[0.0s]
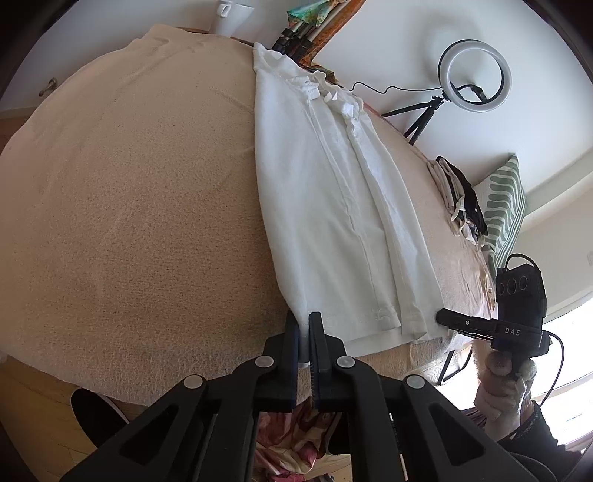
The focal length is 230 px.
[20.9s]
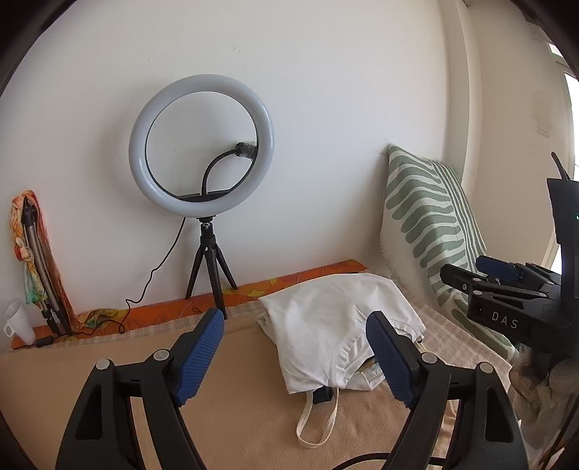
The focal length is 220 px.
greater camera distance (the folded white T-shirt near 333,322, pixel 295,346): folded white T-shirt near 333,322
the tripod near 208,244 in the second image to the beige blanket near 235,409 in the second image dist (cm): 30.5
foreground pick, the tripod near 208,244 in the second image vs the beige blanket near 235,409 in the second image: beige blanket
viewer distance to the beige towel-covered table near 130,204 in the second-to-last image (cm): 10.8
